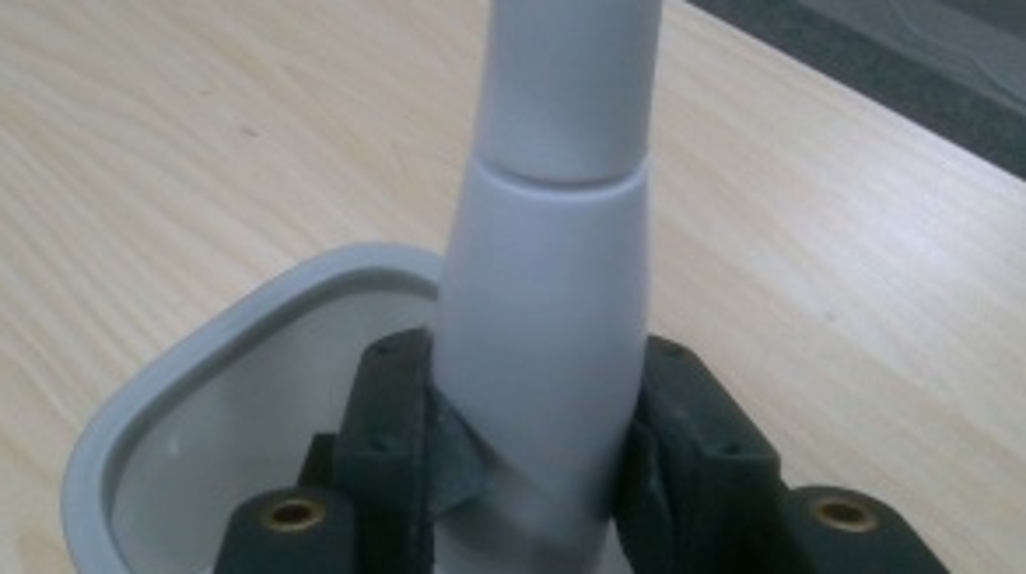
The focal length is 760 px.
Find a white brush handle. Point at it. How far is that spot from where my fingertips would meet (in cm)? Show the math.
Where the fingertips would meet: pixel (510, 397), depth ~ 11.2 cm
White brush handle: pixel (551, 271), depth ~ 7.9 cm
Ahead = object depth - fingertip depth = 7.9 - 11.2 = -3.3 cm
Right of the fingertips ~ 0.2 cm
Down from the fingertips ~ -1.6 cm
Distance = sqrt(ahead**2 + right**2 + down**2) = sqrt((-3.3)**2 + 0.2**2 + (-1.6)**2) = 3.7 cm
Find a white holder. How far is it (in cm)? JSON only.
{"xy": [145, 446], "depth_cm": 12.2}
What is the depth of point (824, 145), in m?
0.309
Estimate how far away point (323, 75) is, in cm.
33.3
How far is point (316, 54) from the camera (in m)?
0.341
